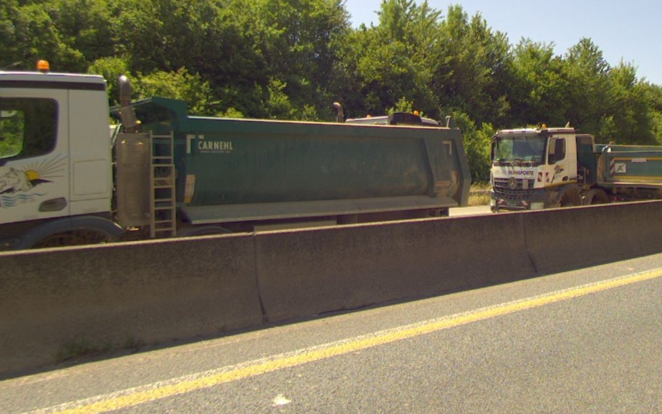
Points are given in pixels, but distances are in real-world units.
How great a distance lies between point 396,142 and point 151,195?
14.5 feet

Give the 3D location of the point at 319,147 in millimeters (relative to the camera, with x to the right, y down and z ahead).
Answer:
(-172, -944, 10337)

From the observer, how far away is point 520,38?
55.8 m

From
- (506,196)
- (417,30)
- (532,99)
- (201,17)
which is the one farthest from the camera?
(532,99)

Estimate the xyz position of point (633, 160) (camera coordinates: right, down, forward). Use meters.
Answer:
(9.85, -1.41, 19.50)

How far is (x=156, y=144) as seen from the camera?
387 inches

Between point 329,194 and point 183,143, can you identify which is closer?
point 183,143

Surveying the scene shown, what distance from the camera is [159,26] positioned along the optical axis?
32749mm

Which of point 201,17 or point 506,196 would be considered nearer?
point 506,196

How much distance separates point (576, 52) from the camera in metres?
54.5

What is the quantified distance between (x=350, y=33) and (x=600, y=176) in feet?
84.4

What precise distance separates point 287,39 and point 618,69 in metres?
35.4

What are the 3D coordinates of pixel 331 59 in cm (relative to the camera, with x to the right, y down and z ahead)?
(4, -934, 4101)

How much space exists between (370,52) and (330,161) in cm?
3017

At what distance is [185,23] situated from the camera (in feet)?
108

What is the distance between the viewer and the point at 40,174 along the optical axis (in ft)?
26.7

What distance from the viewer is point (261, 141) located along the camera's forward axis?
31.9 ft

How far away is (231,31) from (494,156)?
18657 millimetres

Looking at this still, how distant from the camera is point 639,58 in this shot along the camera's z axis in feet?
193

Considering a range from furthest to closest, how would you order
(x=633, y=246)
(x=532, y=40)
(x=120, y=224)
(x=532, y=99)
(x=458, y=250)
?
(x=532, y=40)
(x=532, y=99)
(x=633, y=246)
(x=120, y=224)
(x=458, y=250)

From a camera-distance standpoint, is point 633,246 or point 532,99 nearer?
point 633,246

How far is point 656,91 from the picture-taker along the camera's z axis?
67296 mm

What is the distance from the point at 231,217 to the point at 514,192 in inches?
499
